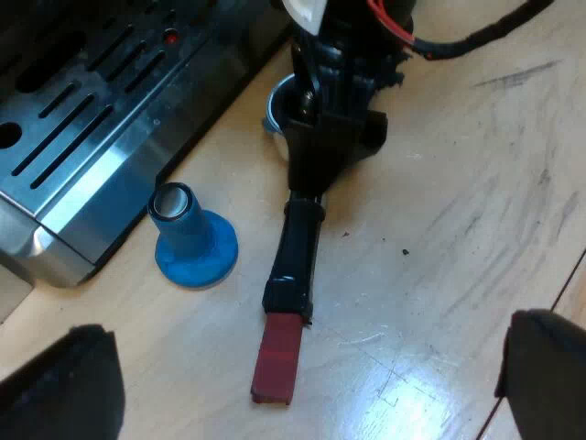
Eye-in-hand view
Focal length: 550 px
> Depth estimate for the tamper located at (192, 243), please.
0.309m
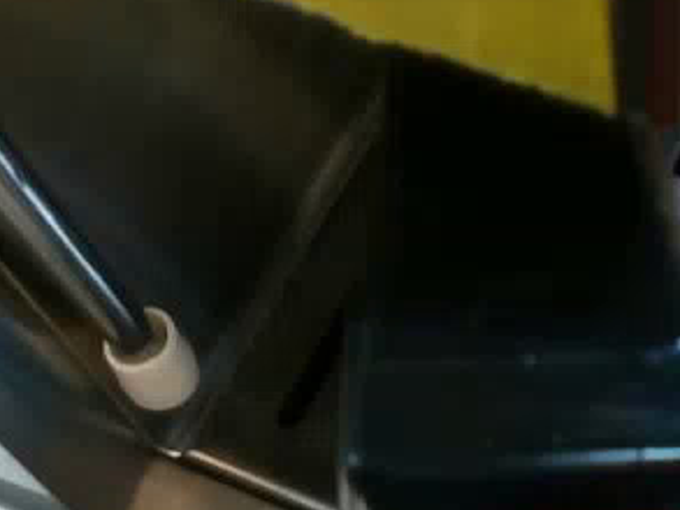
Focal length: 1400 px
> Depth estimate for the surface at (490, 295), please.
0.106m
